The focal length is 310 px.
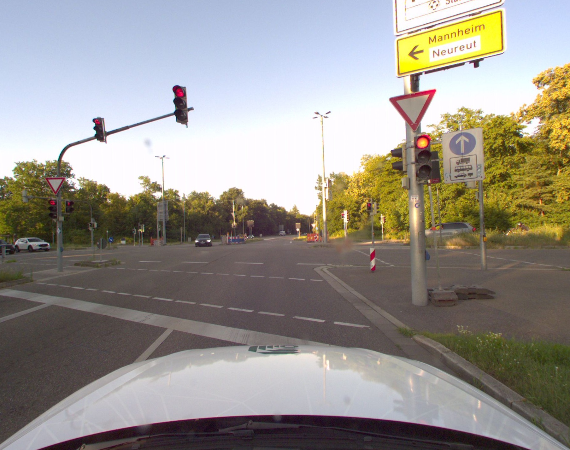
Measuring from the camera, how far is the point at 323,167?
1355 inches

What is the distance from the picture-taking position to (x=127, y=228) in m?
63.8

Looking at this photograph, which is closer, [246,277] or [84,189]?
[246,277]

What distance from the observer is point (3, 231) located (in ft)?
225

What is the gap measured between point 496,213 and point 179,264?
36.4 m

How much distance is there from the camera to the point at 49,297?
7204 mm

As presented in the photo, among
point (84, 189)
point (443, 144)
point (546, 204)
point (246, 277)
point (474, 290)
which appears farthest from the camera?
point (84, 189)

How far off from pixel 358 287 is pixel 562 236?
15.6 meters

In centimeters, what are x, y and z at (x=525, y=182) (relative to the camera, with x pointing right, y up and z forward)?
(2826, 488, 3771)

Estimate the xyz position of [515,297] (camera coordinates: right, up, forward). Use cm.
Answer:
(445, -140, 615)

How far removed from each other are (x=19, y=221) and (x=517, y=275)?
269 ft

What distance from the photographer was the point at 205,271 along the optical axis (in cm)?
1149

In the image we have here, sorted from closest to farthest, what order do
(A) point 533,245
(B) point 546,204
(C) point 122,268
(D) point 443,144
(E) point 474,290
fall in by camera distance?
(D) point 443,144 < (E) point 474,290 < (C) point 122,268 < (A) point 533,245 < (B) point 546,204

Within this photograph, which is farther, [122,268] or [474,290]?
[122,268]

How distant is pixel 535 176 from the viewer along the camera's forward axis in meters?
36.7

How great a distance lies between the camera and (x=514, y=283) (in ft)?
24.6

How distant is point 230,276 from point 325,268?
12.0ft

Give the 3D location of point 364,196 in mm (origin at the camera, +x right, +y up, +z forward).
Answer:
(16679, 5827, 66102)

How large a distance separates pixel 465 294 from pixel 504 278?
9.71ft

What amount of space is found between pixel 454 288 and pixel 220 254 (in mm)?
15015

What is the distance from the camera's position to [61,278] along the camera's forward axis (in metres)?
10.5

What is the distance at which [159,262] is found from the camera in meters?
15.6

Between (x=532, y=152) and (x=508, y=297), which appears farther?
(x=532, y=152)
